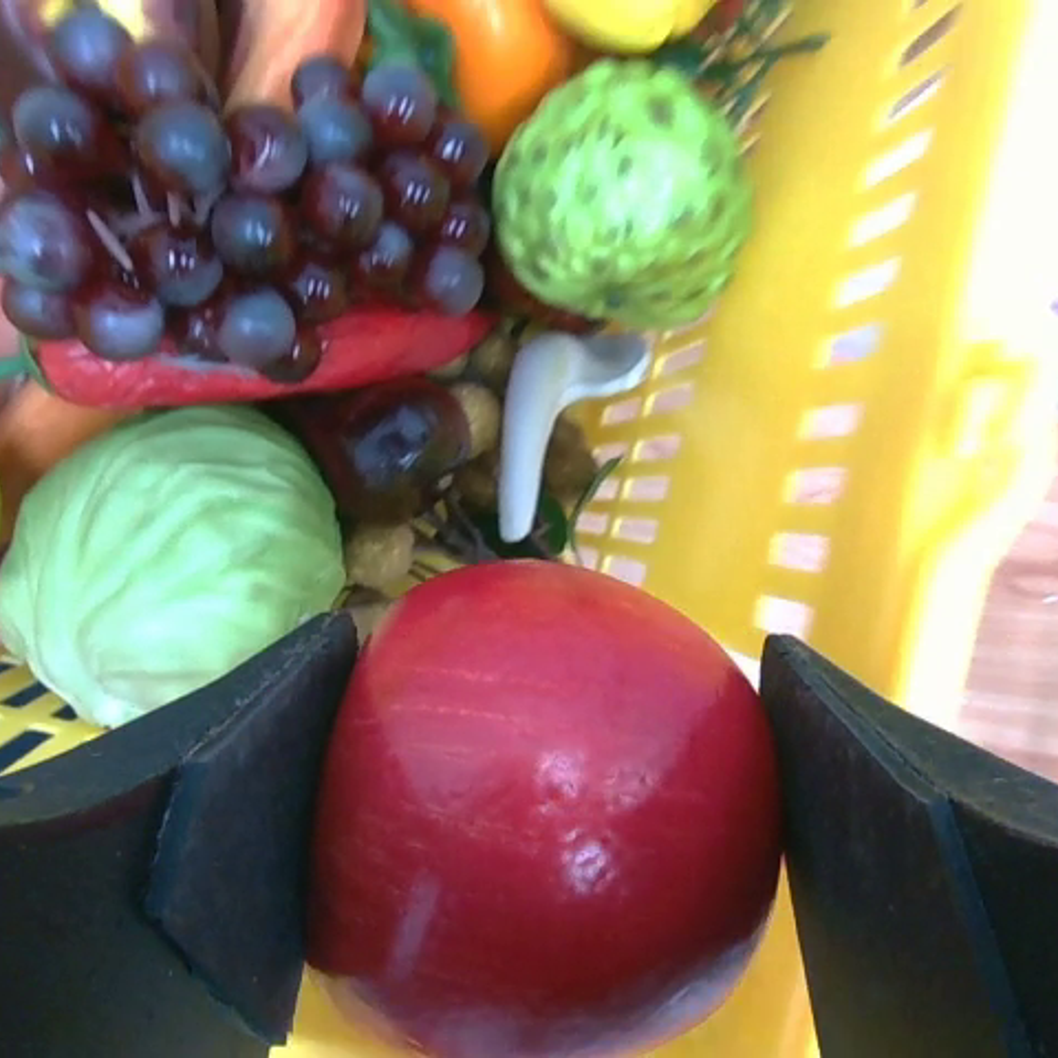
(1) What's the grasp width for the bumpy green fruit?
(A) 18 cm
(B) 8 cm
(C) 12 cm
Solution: (B) 8 cm
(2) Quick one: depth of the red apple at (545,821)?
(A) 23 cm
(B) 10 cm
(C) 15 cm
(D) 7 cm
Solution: (B) 10 cm
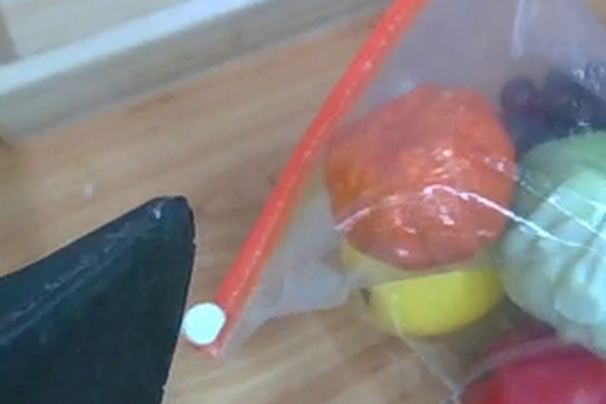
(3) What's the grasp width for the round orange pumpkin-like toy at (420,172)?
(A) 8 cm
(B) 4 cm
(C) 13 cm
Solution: (A) 8 cm
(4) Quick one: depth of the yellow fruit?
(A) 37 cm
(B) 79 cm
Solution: (A) 37 cm
